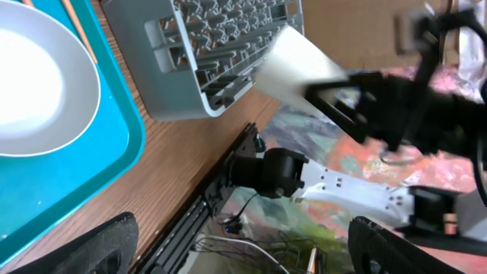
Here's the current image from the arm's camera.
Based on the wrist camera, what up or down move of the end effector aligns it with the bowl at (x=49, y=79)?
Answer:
Move 0.017 m up.
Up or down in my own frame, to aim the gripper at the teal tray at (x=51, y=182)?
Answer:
The gripper should go down.
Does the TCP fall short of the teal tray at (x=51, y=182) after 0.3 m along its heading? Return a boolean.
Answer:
False
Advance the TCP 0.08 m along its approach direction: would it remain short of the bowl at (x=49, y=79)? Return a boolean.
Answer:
True
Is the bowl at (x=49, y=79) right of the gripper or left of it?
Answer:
Should be left.
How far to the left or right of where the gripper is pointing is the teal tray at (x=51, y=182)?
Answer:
Approximately 0.199 m to the left.
